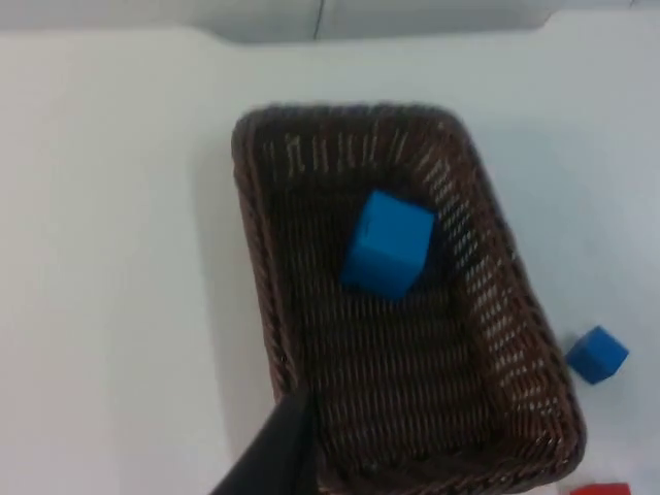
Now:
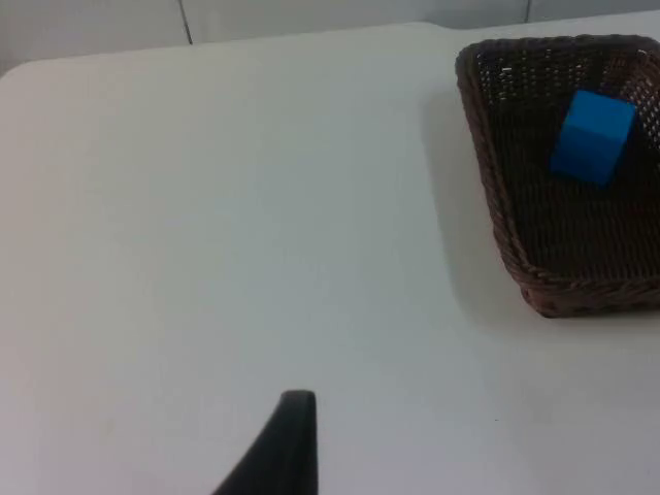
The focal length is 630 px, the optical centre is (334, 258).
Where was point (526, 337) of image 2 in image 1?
out of view
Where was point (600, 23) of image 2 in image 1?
[396, 53]
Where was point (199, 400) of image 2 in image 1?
out of view
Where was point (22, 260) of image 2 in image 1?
out of view
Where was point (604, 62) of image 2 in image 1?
[402, 136]
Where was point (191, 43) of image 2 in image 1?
out of view
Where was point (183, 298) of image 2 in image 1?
out of view
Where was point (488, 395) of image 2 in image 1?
out of view
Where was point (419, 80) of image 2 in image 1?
[187, 129]
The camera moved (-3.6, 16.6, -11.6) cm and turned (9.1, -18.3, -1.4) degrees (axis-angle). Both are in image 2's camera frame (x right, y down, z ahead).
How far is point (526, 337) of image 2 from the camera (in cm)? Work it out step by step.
Same point in image 1: out of view, so can't triangulate
Depth by eye ≈ 45.9 cm
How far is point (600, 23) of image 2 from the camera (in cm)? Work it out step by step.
Same point in image 1: (396, 53)
Lens distortion: small
Without the rotation = (396, 53) rotated by (-9.1, 18.3, 1.4) degrees = (611, 151)
Shift in y = 151 - 23 = 128 px
Pixels from centre = 151 - 258 = -107 px
Depth = (focal length × move down - pixels from centre × move ahead) / shift = (630 × 16.6 - (-107) × (-11.6)) / 128 = (10458 - 1241.2) / 128 = 9216.8 / 128 = 72.0 cm
